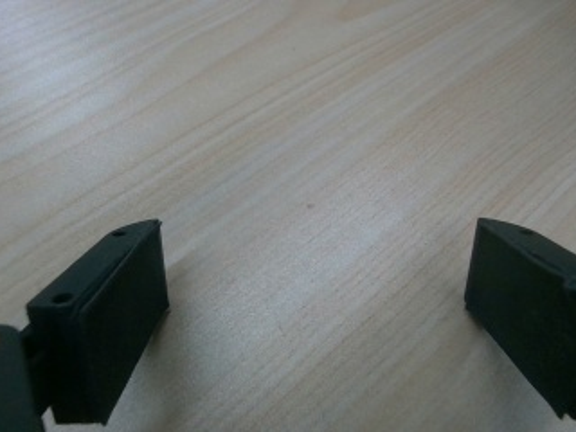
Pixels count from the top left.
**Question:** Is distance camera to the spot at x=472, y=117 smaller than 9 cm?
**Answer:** No

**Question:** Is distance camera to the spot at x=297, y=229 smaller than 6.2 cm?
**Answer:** No

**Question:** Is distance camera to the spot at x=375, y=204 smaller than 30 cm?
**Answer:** Yes

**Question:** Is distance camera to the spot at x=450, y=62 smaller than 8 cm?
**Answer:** No

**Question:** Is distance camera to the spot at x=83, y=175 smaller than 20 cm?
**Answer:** Yes

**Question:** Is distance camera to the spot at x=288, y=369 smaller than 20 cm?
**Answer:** Yes

